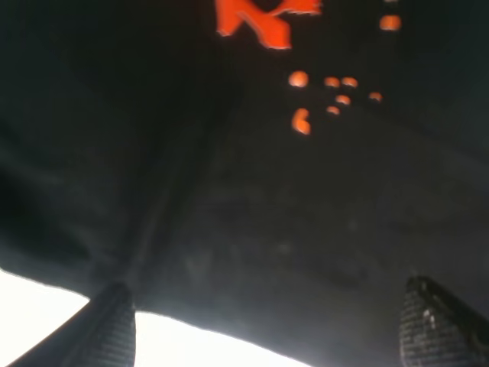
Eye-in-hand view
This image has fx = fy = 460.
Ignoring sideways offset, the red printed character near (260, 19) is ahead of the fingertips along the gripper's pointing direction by 0.074 m.
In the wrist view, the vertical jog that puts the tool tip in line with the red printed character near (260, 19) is 0.066 m up.
